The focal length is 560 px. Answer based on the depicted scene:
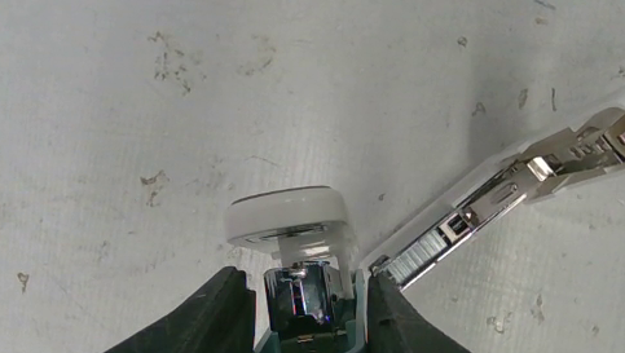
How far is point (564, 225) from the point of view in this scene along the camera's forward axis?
300 mm

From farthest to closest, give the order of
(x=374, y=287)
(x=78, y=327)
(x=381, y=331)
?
(x=78, y=327)
(x=374, y=287)
(x=381, y=331)

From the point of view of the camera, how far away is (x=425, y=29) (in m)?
0.308

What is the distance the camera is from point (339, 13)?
31.2 centimetres

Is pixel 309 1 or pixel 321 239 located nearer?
pixel 321 239

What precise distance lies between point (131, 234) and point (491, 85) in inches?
8.53

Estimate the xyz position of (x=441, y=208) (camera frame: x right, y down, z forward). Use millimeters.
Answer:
(70, 18, 299)

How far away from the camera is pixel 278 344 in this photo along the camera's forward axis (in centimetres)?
13.3

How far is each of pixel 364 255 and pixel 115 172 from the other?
0.148 meters

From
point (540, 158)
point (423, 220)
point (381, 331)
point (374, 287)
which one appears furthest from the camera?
point (423, 220)

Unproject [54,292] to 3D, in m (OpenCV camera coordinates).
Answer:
(-0.149, 0.068, 0.323)

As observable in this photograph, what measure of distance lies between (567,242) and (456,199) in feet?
0.219

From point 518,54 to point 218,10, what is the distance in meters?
0.166

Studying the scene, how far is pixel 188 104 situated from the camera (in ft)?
1.045

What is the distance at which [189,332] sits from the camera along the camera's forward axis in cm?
9.6

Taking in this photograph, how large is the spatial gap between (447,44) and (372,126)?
0.195 ft

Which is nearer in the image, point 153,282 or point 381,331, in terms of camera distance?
point 381,331

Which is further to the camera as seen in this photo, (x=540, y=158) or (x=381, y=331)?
(x=540, y=158)

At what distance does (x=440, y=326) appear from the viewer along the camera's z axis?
305 millimetres

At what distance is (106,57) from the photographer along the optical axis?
0.323 m

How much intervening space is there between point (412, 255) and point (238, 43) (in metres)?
0.150

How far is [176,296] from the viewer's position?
0.317 m

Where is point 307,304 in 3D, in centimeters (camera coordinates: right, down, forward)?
(-0.1, 3.1, 13.6)
